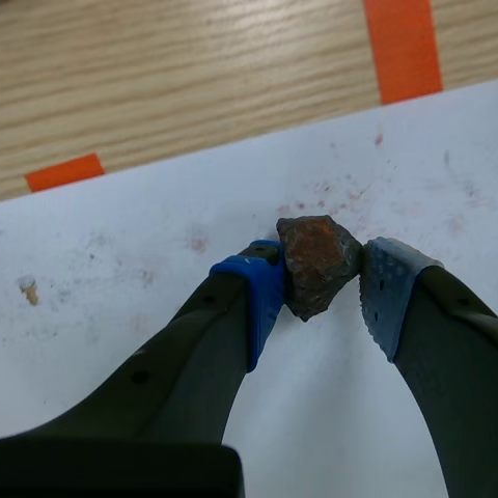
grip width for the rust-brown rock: 0.025m
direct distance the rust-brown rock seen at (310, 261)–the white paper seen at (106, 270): 0.060m
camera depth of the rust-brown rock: 0.124m
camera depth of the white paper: 0.117m
